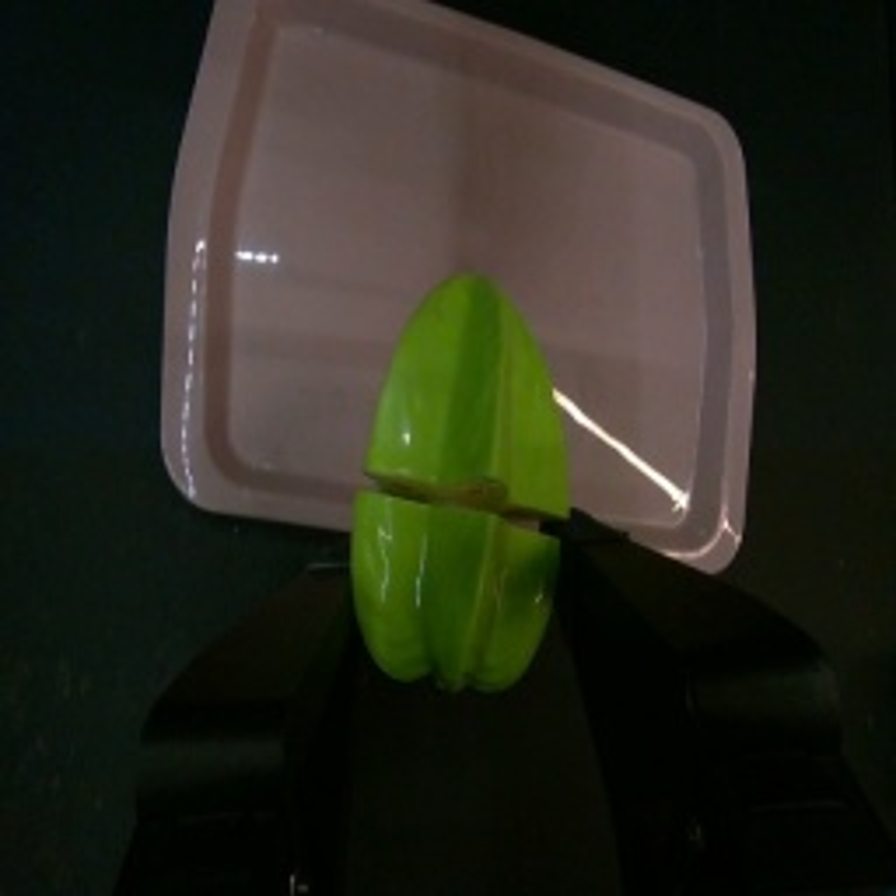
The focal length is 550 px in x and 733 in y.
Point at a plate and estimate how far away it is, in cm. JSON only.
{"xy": [316, 211], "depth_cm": 18.2}
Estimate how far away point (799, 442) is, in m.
0.225
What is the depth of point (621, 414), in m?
0.205
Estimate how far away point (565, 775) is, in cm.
19.1
